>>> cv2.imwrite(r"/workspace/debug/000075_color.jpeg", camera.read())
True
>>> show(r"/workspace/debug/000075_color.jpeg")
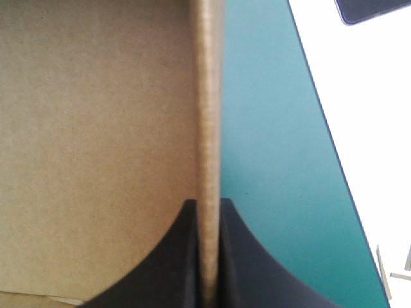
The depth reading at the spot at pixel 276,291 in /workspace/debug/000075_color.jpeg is 0.065 metres.
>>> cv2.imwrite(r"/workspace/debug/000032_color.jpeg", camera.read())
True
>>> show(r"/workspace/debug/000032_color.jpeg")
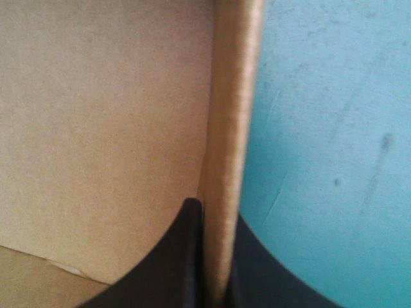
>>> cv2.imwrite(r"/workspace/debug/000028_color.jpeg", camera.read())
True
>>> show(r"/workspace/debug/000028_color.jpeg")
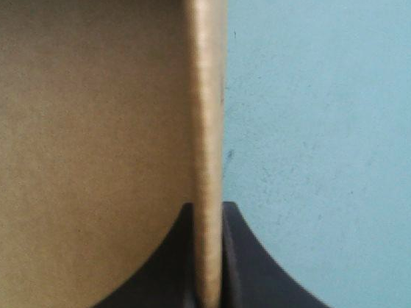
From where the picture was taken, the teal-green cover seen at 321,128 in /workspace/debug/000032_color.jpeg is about 0.201 metres away.
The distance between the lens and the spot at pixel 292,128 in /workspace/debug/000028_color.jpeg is 0.401 metres.
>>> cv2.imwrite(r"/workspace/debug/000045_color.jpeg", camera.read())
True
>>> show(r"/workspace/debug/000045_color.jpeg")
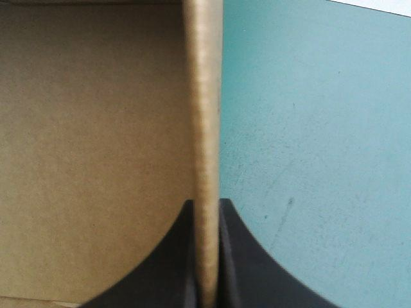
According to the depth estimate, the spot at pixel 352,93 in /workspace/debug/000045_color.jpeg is 0.468 metres from the camera.
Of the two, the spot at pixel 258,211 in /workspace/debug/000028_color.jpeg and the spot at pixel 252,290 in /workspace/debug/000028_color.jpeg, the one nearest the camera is the spot at pixel 252,290 in /workspace/debug/000028_color.jpeg.
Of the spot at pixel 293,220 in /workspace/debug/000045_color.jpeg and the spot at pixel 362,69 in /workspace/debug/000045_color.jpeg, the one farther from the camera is the spot at pixel 362,69 in /workspace/debug/000045_color.jpeg.
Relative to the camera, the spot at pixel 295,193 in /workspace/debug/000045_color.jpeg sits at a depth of 0.416 metres.
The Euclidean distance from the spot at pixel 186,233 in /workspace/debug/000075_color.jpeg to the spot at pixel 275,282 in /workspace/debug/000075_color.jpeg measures 0.031 metres.
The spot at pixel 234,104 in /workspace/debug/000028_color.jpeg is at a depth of 0.405 metres.
